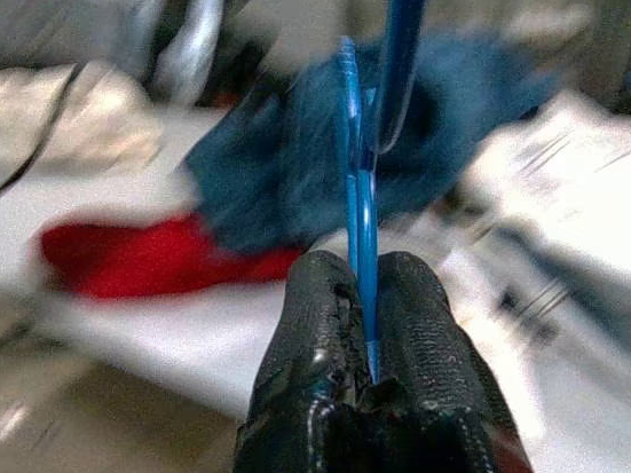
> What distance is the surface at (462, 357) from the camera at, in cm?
The camera is 6.3 centimeters from the surface at (462, 357).
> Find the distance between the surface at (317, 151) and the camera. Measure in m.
Roughly 0.291 meters.
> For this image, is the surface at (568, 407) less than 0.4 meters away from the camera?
Yes
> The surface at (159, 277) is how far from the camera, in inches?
12.8 inches or so.
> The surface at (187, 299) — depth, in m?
Depth: 0.325 meters.
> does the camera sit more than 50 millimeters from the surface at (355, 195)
Yes
